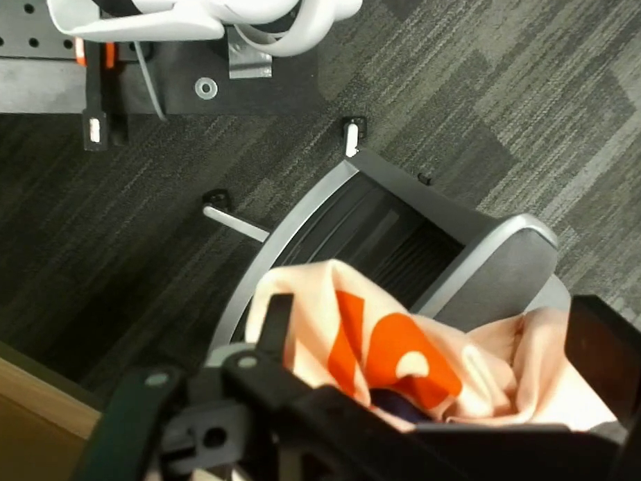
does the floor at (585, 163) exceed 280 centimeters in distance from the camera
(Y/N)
N
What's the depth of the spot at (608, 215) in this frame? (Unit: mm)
1639
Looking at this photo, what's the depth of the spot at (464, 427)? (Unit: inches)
3.8
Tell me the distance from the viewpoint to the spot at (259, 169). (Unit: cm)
132.3
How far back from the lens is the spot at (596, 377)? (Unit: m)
0.140
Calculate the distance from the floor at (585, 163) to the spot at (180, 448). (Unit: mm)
1713
